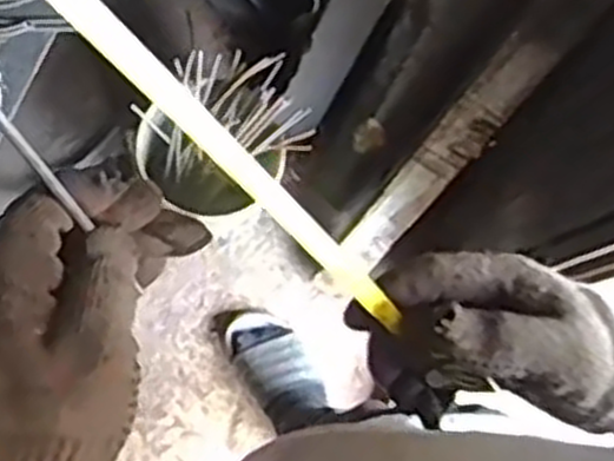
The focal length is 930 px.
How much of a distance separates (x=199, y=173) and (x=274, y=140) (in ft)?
0.372

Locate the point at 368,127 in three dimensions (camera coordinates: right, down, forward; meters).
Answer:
(0.079, -0.138, 1.274)

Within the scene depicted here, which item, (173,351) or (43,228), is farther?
(173,351)

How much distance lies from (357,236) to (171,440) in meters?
0.392

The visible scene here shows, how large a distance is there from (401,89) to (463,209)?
16.8 cm

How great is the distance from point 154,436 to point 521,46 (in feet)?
2.385

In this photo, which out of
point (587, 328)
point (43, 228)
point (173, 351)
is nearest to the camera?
point (43, 228)

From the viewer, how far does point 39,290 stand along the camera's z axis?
0.370m

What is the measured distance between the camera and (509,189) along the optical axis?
1120 millimetres

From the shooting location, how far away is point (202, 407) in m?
1.362

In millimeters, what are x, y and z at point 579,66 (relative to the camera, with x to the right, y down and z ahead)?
(288, -179, 1062)

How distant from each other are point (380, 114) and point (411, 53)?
11.0cm

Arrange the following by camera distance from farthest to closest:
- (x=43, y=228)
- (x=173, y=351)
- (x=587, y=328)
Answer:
(x=173, y=351), (x=587, y=328), (x=43, y=228)

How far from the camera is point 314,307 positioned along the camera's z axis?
54.26 inches

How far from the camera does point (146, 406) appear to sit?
1.350 m

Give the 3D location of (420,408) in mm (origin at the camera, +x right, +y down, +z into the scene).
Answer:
(55, 89, 503)

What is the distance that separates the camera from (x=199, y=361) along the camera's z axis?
1.367 m

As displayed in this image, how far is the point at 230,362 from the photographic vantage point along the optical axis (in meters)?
1.360

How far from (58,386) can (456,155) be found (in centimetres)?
88.0

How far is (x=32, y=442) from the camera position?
36.1cm

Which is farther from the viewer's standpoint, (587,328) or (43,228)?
(587,328)

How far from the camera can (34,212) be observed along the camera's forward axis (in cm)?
36.6
